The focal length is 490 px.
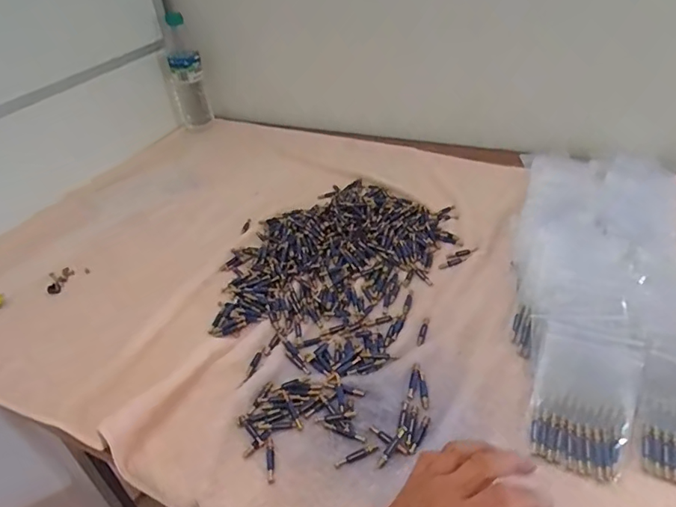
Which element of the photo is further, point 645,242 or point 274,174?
point 274,174

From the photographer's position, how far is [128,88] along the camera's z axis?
953 millimetres

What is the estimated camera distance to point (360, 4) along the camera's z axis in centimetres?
91.3

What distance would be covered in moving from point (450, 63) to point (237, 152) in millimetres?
574

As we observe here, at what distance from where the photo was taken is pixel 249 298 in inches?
22.86

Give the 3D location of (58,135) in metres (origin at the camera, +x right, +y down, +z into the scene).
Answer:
(-0.504, -0.212, 0.879)

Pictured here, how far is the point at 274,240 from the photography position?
0.668 m

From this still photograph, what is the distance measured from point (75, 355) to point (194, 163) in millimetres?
438

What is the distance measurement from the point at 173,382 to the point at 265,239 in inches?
9.86

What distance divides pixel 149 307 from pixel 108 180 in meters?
0.388

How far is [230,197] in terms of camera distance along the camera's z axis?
31.15 inches

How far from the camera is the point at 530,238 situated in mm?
531

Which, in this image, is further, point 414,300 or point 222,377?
point 414,300

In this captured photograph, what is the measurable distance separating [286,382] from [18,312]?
38.4 cm

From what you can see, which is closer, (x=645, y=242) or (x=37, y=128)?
(x=645, y=242)

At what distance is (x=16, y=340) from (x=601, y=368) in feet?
2.062

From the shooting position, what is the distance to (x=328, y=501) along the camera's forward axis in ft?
1.273

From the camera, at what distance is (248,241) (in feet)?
2.233

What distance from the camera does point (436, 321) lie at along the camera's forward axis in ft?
1.737

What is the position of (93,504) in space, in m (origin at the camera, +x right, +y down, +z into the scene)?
(-0.540, 0.553, 1.074)

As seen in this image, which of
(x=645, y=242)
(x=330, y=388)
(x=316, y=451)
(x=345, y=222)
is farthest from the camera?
(x=345, y=222)

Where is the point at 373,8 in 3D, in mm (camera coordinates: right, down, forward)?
(69, -473, 941)

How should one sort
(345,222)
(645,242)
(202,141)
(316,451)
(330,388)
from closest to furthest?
1. (316,451)
2. (330,388)
3. (645,242)
4. (345,222)
5. (202,141)
